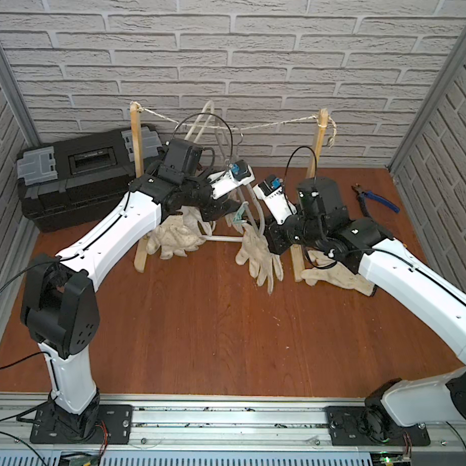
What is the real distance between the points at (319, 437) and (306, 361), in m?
0.15
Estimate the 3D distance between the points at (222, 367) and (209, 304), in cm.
15.6
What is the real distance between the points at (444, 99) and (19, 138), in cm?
123.7
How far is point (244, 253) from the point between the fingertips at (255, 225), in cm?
14.0
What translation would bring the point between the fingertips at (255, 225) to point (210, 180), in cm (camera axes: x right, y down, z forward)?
-10.0, -9.7, -5.5
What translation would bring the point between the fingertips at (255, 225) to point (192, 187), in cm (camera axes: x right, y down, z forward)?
-13.8, -8.2, -9.2
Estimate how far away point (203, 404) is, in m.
0.79
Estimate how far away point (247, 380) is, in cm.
81.8
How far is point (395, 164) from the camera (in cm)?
123.4
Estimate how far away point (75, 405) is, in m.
0.62
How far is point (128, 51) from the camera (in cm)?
96.1
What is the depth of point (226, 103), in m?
1.09
